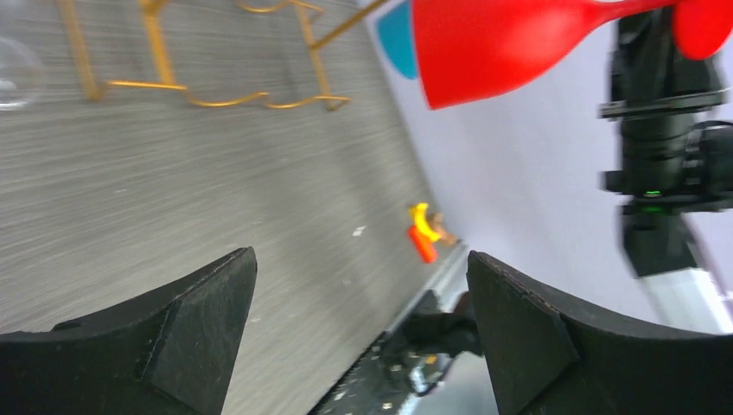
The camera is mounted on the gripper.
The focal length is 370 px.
camera range gap point [279, 49] over point [219, 190]	5.4 in
depth at point [670, 89]	11.3 in
point [574, 108] z-depth	26.0 in
Euclidean distance point [670, 89] to point [478, 86]	6.6 in
point [35, 246] z-depth	11.3 in
camera depth of point [220, 343]	4.4 in
depth to point [478, 86]	9.7 in
